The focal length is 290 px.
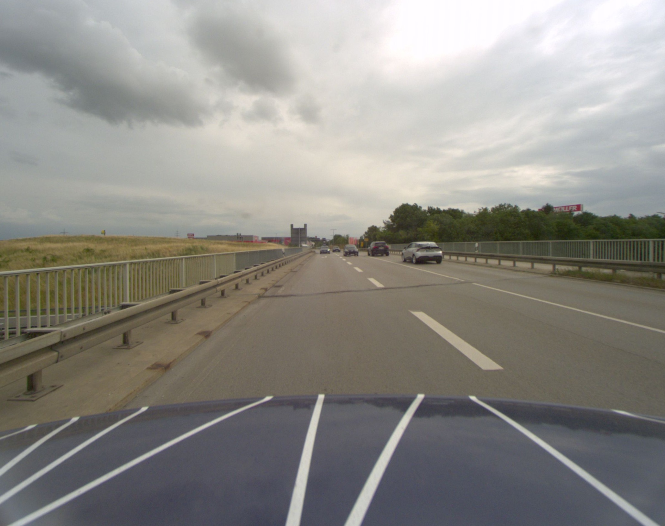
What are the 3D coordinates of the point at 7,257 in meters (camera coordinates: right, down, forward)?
(-64.18, -1.05, 55.64)

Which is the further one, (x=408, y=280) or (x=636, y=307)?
(x=408, y=280)

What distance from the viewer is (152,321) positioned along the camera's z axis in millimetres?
4312

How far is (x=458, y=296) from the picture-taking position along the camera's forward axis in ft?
29.0

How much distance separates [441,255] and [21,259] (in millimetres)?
75624

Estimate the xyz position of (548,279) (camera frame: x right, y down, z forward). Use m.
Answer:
(8.19, 0.63, 11.54)

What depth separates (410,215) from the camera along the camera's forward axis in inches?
3122

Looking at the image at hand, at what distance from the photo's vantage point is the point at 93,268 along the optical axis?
52.7 meters

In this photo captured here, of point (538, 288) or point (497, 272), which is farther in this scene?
point (497, 272)

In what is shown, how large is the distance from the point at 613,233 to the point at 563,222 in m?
11.9

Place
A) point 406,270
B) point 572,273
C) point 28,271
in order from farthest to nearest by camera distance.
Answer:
point 28,271, point 406,270, point 572,273

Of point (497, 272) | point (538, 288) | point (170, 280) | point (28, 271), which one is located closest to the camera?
point (170, 280)

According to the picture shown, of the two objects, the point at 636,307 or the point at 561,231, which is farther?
the point at 561,231

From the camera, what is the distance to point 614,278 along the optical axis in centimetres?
1007

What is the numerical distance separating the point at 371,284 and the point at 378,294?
2058mm

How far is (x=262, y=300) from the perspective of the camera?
8802 millimetres

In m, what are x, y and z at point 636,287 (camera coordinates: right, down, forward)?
(8.96, 0.71, 9.10)

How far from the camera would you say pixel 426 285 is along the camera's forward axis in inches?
428

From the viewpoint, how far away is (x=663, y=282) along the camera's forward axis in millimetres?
8984

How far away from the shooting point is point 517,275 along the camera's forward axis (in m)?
13.0

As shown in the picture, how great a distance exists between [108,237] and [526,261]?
93990 mm

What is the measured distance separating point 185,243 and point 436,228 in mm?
57491

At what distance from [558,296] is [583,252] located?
29.0 ft
